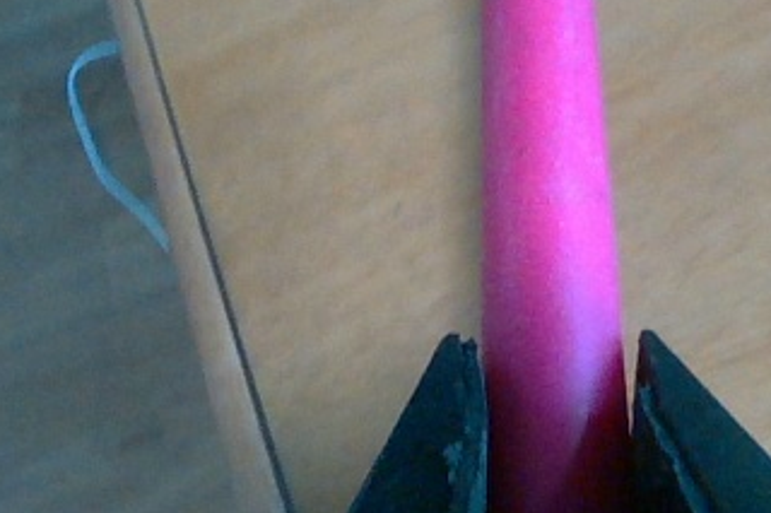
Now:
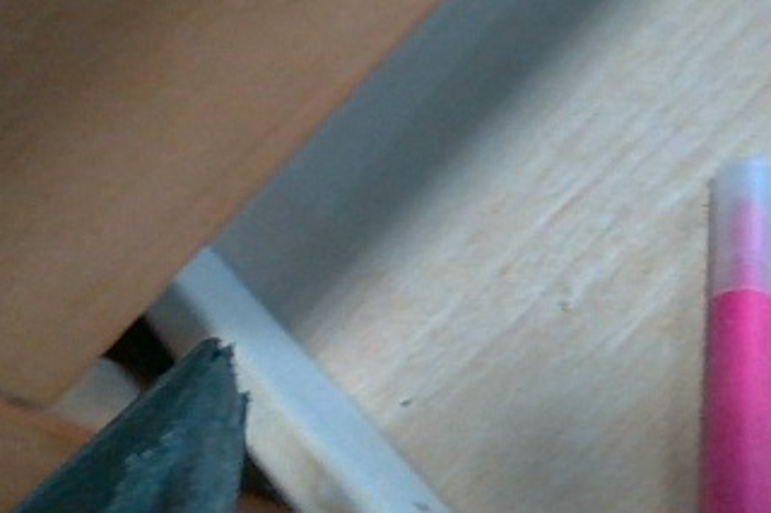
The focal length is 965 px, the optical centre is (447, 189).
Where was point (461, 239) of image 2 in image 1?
out of view
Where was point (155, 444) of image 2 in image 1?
on the gripper
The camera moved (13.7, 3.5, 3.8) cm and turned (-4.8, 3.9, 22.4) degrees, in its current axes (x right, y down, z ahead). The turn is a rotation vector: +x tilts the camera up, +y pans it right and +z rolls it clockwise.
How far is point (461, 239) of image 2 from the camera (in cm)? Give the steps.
In image 1: out of view, so can't triangulate
Depth ≈ 26.3 cm
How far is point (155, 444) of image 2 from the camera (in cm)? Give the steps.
In image 1: it moves with the camera, so can't triangulate
Depth ≈ 8.0 cm
